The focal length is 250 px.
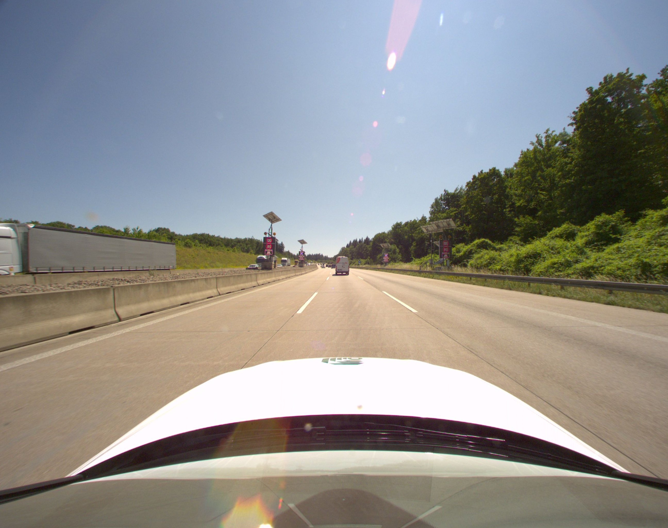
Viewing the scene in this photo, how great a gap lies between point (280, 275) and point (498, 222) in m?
50.6

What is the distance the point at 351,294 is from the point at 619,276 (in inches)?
504

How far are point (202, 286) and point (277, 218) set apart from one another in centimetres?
1814

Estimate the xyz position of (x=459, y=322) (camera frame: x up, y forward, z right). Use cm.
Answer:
(-151, 638, 309)

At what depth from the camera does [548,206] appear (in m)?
33.7

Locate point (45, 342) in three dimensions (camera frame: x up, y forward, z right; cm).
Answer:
(-168, 531, -624)

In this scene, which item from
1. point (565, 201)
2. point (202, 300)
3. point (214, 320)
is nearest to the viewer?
point (214, 320)

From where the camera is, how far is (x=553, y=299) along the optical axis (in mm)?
9714

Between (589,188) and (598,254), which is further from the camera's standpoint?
(589,188)

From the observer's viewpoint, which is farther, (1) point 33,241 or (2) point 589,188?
(2) point 589,188

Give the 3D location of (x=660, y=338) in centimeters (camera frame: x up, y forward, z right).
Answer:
(-143, 475, 611)

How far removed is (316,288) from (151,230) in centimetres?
5134

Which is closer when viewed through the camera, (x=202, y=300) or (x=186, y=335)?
(x=186, y=335)

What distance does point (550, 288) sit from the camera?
1172 centimetres

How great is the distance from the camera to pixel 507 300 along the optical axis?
388 inches

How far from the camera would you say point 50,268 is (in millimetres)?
16125

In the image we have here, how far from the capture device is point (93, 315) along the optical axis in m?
6.54

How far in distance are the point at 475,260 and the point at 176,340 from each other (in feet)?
89.3

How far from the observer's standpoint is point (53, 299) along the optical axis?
5691 millimetres

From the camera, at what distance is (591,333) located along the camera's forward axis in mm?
5156

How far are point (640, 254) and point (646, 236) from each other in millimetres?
2232

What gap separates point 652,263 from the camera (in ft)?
35.5

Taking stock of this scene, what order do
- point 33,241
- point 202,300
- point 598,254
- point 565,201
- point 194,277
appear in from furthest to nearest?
point 565,201 > point 33,241 > point 598,254 > point 194,277 > point 202,300
